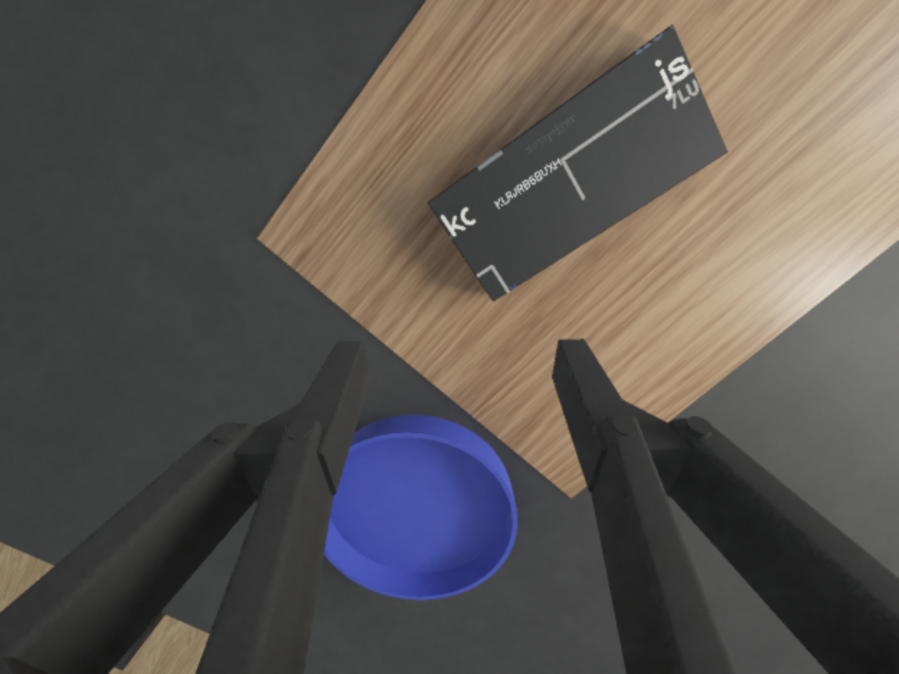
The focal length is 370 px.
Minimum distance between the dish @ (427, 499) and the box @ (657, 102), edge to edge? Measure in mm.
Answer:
92
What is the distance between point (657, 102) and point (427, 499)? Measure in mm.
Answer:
276
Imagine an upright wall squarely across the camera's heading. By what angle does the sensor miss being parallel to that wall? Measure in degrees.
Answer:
71
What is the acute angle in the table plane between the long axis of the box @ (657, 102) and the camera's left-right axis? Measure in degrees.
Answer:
34
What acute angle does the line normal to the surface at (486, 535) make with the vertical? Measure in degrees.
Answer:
0
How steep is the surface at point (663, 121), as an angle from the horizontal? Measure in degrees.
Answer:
0
